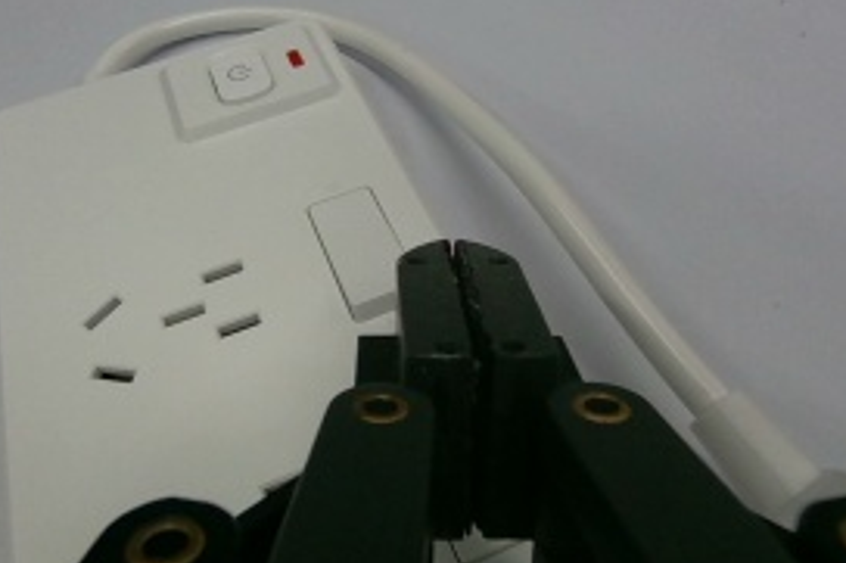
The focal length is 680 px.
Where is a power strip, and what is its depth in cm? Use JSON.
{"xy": [209, 213], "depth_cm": 13.8}
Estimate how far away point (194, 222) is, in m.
0.14
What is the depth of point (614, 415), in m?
0.07
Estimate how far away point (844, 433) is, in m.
0.13
